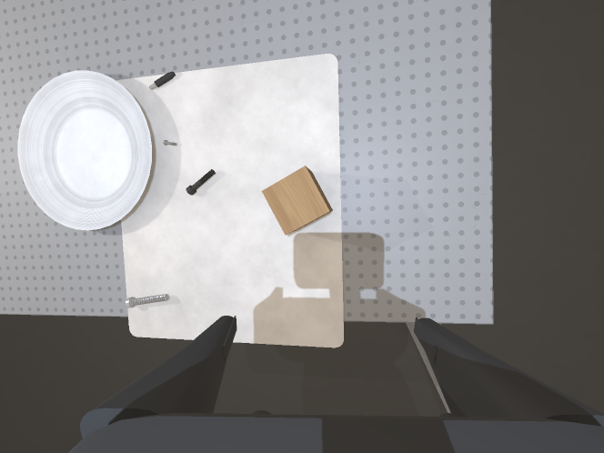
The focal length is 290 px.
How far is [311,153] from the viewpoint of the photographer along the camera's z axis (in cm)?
37.7

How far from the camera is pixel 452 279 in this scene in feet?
1.181

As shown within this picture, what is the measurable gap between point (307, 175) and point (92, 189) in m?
0.338

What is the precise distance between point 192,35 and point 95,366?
4.425 feet

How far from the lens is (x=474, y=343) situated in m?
0.934

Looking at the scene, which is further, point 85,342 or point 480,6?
point 85,342

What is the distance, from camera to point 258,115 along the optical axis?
38.5cm

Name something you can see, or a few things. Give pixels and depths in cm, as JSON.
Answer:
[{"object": "block", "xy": [296, 200], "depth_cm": 32.6}, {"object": "plug", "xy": [162, 80], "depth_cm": 39.6}, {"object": "plate", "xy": [85, 150], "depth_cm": 42.8}, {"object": "bolt", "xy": [199, 183], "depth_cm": 39.5}]

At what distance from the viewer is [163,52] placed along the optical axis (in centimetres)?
40.2

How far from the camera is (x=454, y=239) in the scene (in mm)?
356

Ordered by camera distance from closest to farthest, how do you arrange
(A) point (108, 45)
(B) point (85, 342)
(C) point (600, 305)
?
(A) point (108, 45) < (C) point (600, 305) < (B) point (85, 342)

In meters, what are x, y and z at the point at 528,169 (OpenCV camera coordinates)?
(0.675, -0.170, 0.875)

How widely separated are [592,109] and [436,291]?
912mm

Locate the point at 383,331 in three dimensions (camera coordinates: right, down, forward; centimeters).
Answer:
(27.5, 35.4, 98.0)

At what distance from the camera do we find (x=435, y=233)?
359 mm

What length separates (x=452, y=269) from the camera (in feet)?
1.178

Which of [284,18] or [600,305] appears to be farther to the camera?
[600,305]

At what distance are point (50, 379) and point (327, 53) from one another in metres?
1.657
